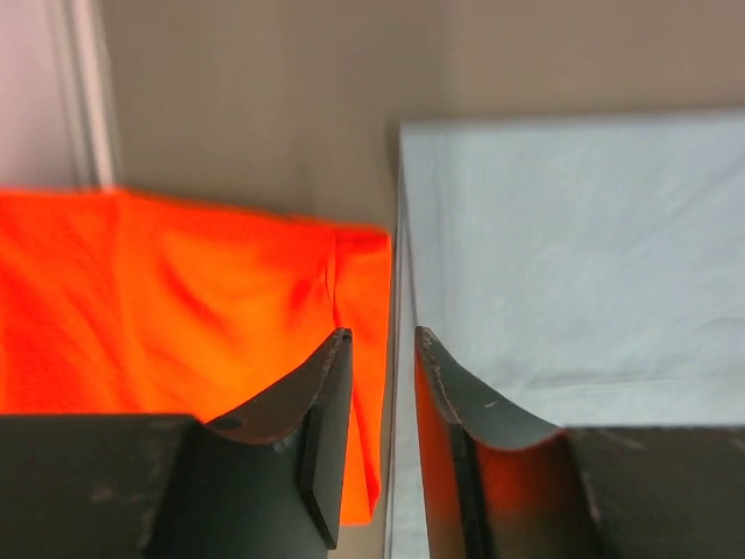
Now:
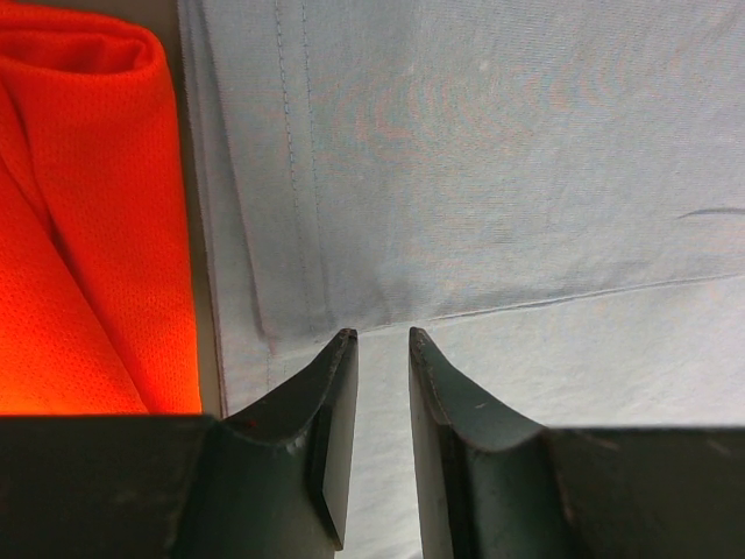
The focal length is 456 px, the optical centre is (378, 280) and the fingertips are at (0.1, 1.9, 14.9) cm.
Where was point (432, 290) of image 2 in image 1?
[526, 366]
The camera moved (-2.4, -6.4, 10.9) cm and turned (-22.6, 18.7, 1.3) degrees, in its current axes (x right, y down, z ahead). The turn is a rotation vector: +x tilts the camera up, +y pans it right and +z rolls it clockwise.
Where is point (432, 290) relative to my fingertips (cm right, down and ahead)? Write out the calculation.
In image 1: (526, 366)
Lens distortion: small
With the camera's turn undone = (526, 366) rotated by (22.6, -18.7, -1.3) degrees = (371, 181)
Shift in y = 181 - 290 = -109 px
Pixels from centre = 181 - 280 = -99 px
Depth = (focal length * move down - pixels from centre * move ahead) / shift = (456 * (-6.4) - (-99) * 10.9) / (-109) = (-2918.4 - (-1079.1)) / (-109) = -1839.3 / (-109) = 16.9 cm
Right of the camera = (x - centre x) * depth / focal length = (432 - 378) * 16.9 / 456 = 2.0 cm
Down from the camera = (y - centre y) * depth / focal length = (290 - 280) * 16.9 / 456 = 0.4 cm
From the fingertips = (right, down, depth) - fingertips = (2.0, 0.4, 16.9) - (0.1, 1.9, 14.9) = (1.9, -1.5, 2.0) cm
Would the fingertips close on that exact spot? no
